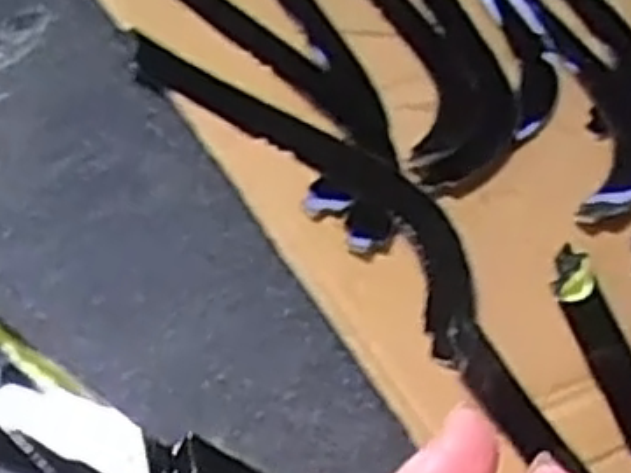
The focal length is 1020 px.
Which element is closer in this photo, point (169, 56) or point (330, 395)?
point (330, 395)

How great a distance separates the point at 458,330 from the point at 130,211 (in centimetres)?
13.7

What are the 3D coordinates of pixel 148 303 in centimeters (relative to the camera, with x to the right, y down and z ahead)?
(-6.2, 2.5, 37.7)

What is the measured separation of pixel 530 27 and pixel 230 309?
229 millimetres

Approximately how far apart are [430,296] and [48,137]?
0.565ft

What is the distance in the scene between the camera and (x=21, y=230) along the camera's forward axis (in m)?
0.389

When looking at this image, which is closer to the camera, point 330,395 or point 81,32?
point 330,395

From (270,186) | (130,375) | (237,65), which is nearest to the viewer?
(130,375)

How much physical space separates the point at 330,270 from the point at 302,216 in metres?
0.027

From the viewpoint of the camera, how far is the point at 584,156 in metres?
0.456

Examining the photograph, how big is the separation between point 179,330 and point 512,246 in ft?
0.450

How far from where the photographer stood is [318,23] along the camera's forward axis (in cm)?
49.1

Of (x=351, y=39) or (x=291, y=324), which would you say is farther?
(x=351, y=39)

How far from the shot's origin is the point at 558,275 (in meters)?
0.407

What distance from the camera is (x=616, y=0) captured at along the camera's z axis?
551 mm

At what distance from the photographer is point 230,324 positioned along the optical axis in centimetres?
37.4

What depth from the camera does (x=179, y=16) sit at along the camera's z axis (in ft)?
1.586

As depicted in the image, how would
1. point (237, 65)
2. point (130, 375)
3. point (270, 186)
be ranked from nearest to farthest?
1. point (130, 375)
2. point (270, 186)
3. point (237, 65)

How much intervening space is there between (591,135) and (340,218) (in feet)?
0.430

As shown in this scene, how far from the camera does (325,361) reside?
1.214ft

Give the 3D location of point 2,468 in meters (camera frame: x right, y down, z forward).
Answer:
(-0.101, 0.075, 0.320)

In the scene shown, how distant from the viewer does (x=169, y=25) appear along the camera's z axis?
480mm

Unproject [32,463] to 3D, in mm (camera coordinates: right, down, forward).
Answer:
(-92, 74, 323)
